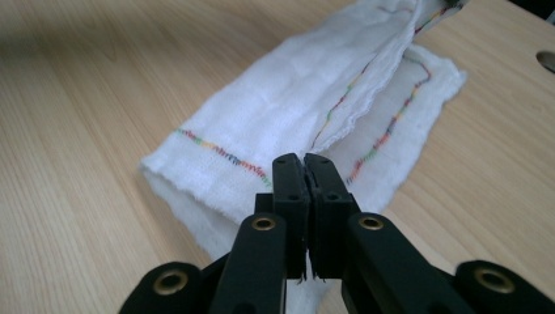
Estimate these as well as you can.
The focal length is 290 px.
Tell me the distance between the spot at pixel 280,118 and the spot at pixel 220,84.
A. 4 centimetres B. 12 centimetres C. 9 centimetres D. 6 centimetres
D

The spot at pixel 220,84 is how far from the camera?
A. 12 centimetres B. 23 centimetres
B

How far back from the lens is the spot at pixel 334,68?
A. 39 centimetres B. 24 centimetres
B

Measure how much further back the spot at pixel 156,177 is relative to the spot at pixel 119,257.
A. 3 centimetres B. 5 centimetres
A

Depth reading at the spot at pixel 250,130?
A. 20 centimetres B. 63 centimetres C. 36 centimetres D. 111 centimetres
A

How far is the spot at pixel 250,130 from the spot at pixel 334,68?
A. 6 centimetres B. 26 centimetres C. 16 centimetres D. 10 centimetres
D

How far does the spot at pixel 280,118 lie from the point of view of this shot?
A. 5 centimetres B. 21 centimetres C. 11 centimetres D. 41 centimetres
B

